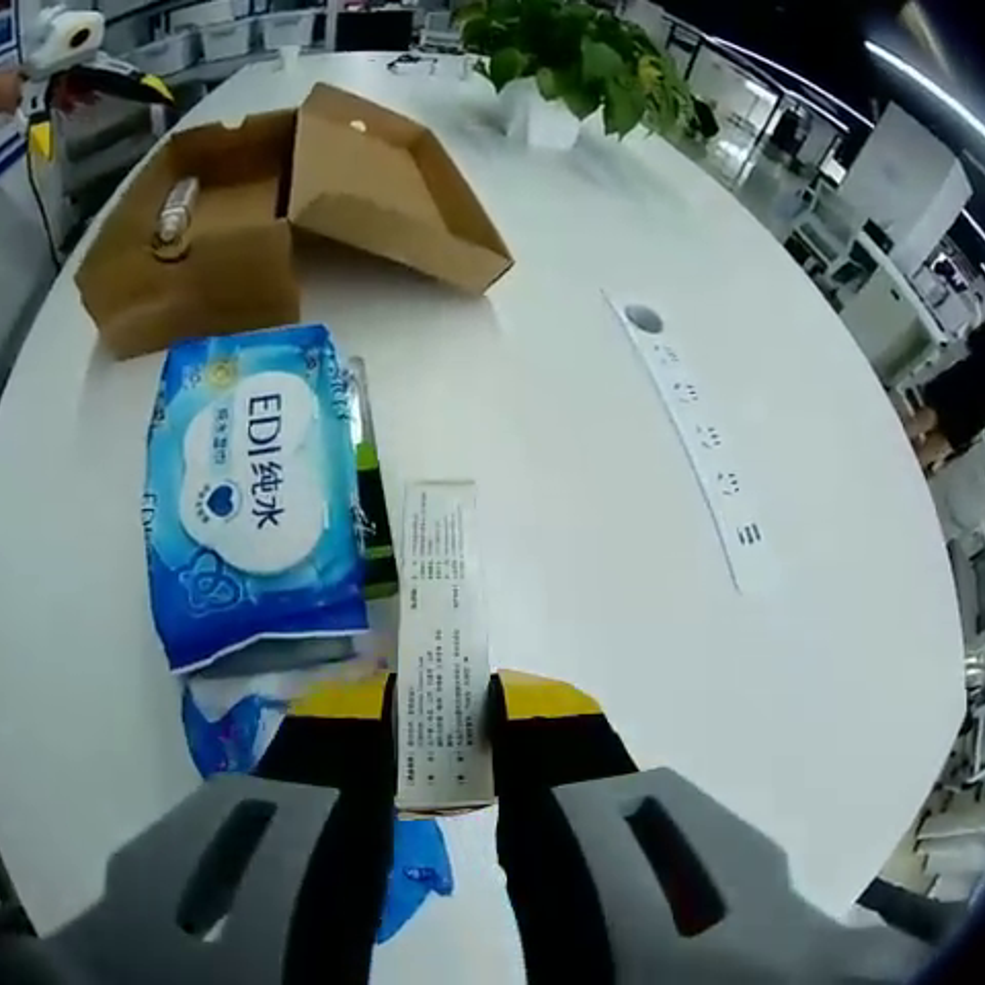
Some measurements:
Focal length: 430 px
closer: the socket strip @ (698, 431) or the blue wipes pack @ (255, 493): the blue wipes pack
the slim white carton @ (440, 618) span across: 0.026 m
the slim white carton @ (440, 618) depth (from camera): 0.128 m
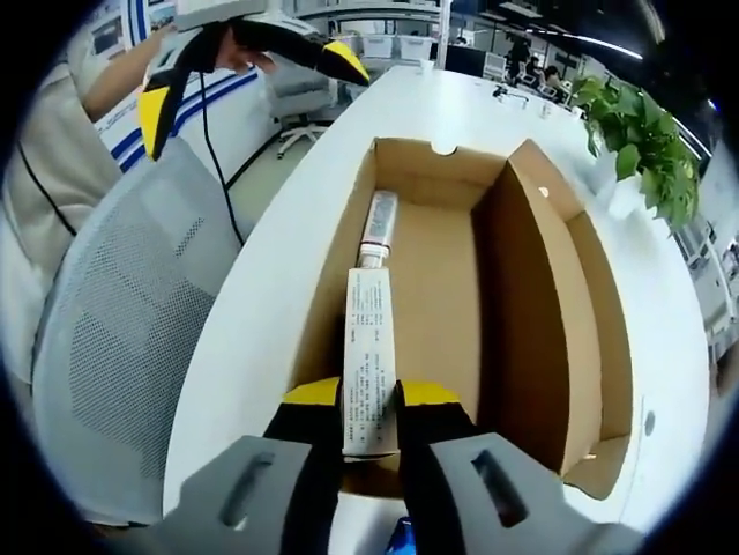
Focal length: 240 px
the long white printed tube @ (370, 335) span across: 0.026 m
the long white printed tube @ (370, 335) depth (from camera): 0.133 m
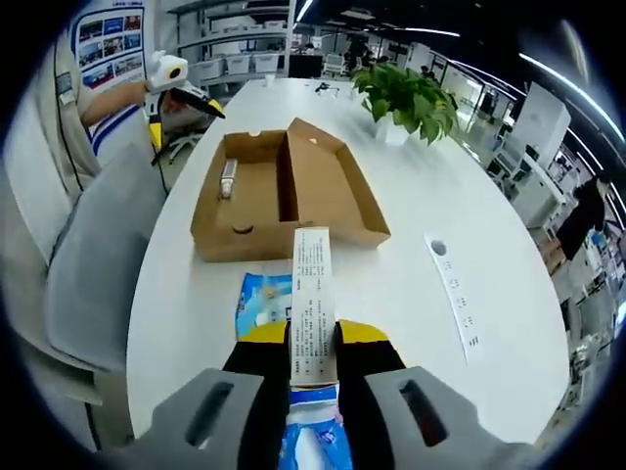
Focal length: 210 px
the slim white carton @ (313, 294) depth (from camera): 0.131 m
